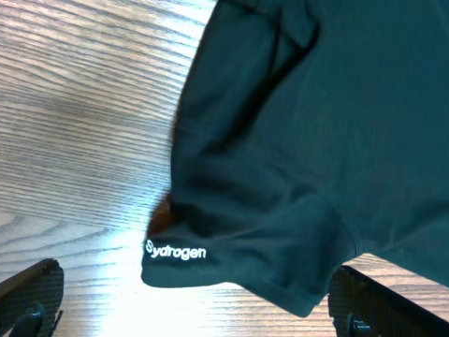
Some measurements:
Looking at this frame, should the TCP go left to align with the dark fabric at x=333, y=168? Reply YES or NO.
NO

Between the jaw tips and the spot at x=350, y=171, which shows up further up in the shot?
the spot at x=350, y=171

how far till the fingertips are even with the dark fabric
144mm

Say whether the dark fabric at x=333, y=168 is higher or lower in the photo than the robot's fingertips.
higher

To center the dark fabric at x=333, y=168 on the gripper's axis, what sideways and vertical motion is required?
106mm right / 32mm down

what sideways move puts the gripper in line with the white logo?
9mm left

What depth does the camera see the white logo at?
233mm

